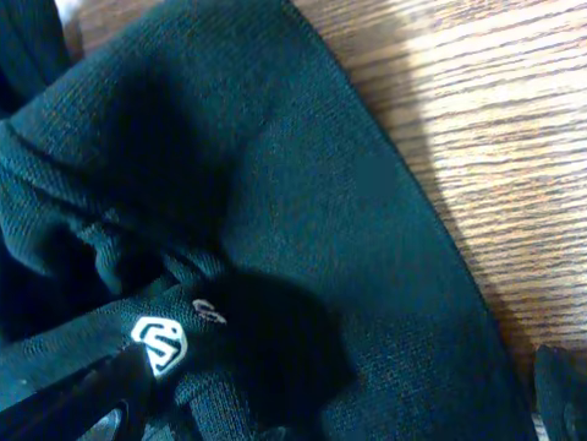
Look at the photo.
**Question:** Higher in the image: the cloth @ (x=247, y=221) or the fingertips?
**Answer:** the cloth @ (x=247, y=221)

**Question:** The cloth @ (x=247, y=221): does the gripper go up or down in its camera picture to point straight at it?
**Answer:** up

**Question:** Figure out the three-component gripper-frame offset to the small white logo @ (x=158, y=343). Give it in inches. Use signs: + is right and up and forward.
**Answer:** -1.9, 0.1, 0.1

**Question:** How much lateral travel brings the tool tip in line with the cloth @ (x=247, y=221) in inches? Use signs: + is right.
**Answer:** -1.1

